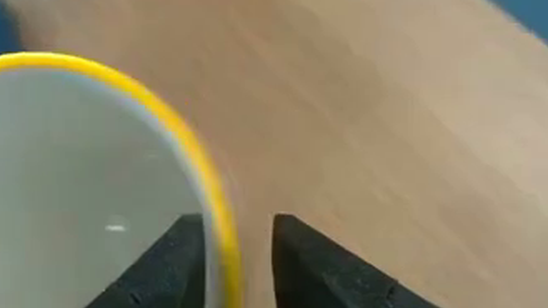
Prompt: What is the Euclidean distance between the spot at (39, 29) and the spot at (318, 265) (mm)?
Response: ~190 mm

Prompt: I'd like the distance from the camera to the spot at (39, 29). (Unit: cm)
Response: ~22.1 cm

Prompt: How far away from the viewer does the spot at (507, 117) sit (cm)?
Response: ~19.4 cm

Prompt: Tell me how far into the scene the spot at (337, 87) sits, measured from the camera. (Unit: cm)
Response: ~20.5 cm

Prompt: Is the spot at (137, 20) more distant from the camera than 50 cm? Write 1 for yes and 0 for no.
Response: 0

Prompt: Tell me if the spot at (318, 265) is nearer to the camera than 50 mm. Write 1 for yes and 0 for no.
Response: 0

